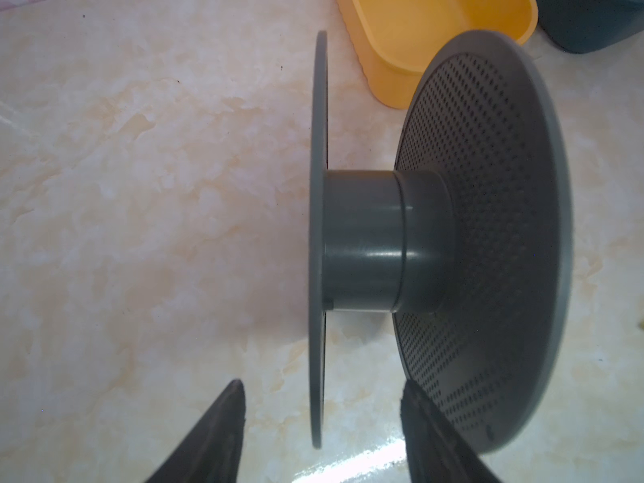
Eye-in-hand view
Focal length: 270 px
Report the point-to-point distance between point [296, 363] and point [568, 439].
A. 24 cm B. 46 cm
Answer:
A
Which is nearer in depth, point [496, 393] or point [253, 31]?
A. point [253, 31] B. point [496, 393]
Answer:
B
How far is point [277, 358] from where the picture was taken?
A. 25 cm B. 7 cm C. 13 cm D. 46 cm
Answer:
A
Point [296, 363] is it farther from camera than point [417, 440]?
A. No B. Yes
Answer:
B
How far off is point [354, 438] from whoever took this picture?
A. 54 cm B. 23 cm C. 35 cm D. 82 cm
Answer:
B
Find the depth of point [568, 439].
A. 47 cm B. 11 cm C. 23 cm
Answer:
C
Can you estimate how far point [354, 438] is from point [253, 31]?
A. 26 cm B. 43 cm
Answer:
B
